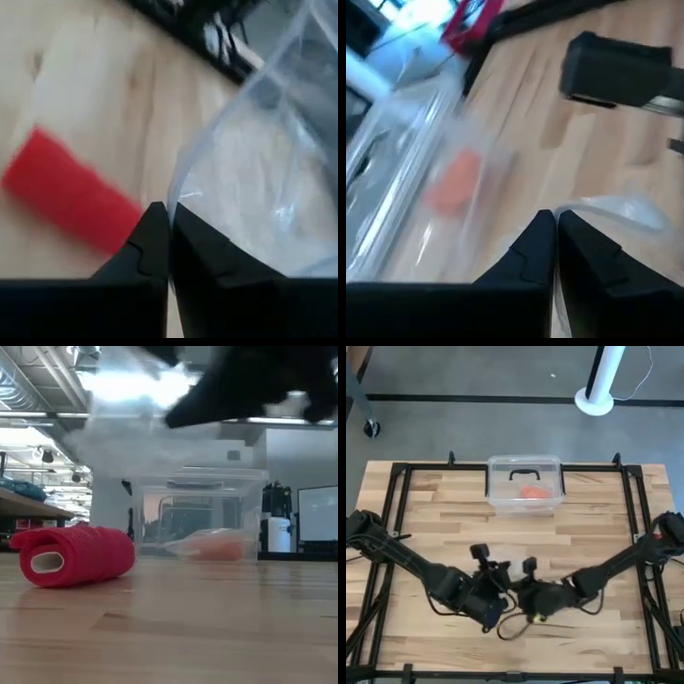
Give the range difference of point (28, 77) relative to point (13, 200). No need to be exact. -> 0.06 metres
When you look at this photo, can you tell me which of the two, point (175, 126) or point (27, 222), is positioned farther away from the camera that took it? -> point (175, 126)
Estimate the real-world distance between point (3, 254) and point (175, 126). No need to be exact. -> 0.24 metres
